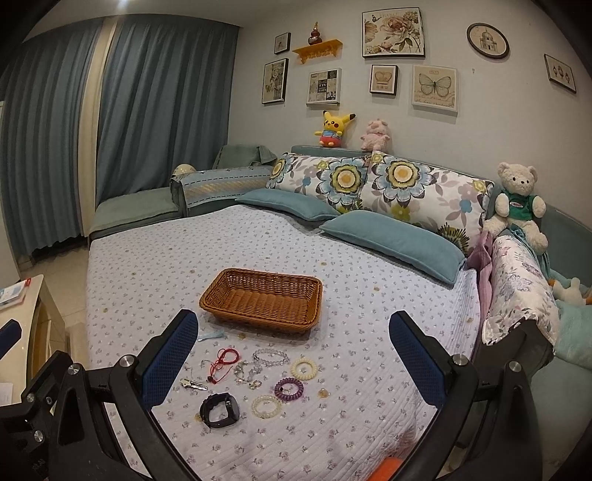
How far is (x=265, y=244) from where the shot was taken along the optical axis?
985mm

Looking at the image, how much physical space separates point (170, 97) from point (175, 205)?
4.521 ft

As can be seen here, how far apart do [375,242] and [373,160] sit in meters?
0.535

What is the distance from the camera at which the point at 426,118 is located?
1.020 meters

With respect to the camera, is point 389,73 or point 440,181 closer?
point 440,181

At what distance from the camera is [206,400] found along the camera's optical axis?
316 millimetres

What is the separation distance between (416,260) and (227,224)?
0.919 meters

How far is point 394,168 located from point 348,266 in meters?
0.597

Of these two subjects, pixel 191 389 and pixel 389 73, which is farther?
pixel 389 73

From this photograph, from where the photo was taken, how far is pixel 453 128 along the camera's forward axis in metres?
0.923

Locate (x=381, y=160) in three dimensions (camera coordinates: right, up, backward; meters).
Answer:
(0.472, 0.463, -1.096)

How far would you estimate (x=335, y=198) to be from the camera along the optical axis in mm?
1221

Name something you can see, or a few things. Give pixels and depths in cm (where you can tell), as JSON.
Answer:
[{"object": "clip", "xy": [193, 385], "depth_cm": 34.8}, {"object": "wicker basket", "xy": [315, 296], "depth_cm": 58.4}, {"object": "bed", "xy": [370, 333], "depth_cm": 51.4}, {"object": "red cord", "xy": [222, 361]}, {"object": "black watch", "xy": [219, 405], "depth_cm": 31.9}]

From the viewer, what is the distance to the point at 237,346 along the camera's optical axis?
1.532ft

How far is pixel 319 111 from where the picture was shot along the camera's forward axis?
5.018 ft

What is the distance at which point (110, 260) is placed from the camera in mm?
712

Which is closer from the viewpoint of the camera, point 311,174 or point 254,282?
point 254,282

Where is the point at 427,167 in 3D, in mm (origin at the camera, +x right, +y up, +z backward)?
(673, 401, -947)
